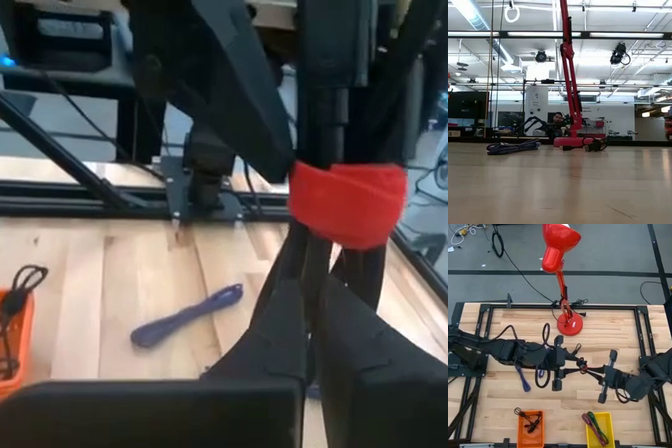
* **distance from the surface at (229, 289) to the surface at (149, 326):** 0.123 meters.
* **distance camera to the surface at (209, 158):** 0.637 meters.
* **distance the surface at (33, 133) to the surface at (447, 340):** 0.652 meters.
